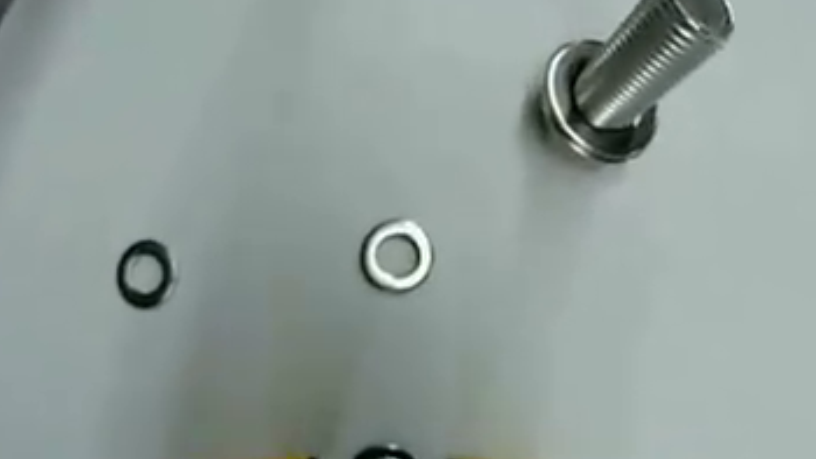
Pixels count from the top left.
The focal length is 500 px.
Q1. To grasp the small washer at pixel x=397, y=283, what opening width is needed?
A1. 0.018 meters

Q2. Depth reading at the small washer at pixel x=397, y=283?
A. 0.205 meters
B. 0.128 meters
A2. B

